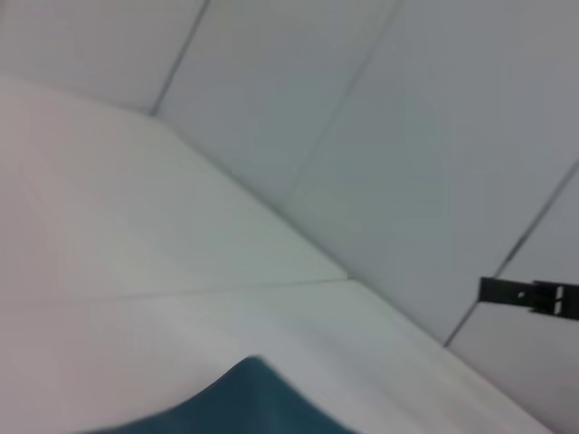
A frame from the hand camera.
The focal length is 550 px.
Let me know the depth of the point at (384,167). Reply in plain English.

In camera coordinates, the point at (384,167) has a depth of 904 mm.

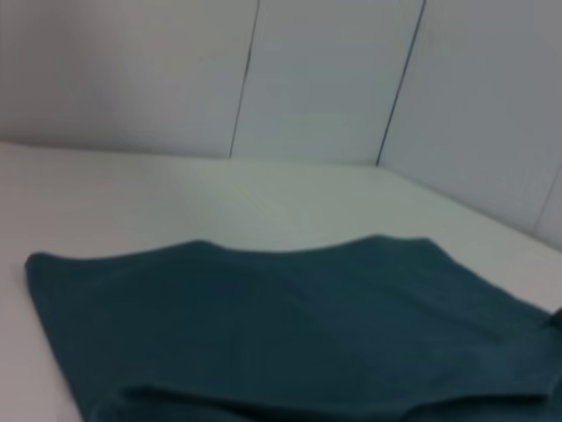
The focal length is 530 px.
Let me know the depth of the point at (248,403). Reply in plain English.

In camera coordinates, the point at (248,403) has a depth of 348 mm.

